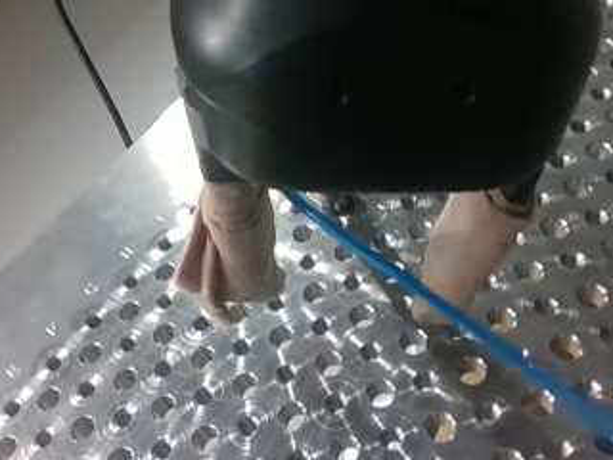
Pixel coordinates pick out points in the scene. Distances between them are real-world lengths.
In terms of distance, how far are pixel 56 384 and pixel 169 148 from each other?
0.386ft

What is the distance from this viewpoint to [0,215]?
1364mm

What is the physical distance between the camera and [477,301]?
0.611 feet

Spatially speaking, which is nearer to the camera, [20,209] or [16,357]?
[16,357]

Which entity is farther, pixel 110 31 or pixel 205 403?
pixel 110 31

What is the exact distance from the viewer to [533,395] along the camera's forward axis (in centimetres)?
16.3

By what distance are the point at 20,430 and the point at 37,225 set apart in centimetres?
122.5

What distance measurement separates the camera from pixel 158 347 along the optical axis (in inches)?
8.09

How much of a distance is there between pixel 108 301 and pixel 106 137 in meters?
1.336

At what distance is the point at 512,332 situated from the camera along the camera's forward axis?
176mm

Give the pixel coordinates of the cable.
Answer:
[493, 345]

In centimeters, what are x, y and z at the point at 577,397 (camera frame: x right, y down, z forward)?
(7.6, 4.7, 16.0)

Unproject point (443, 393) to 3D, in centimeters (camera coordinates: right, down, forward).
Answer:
(4.0, 4.8, 17.0)

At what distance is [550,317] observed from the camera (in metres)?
0.177

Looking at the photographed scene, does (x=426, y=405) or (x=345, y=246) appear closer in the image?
(x=426, y=405)

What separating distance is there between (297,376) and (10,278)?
0.449ft

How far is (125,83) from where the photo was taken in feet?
5.108

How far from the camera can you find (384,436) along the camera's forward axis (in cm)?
16.7
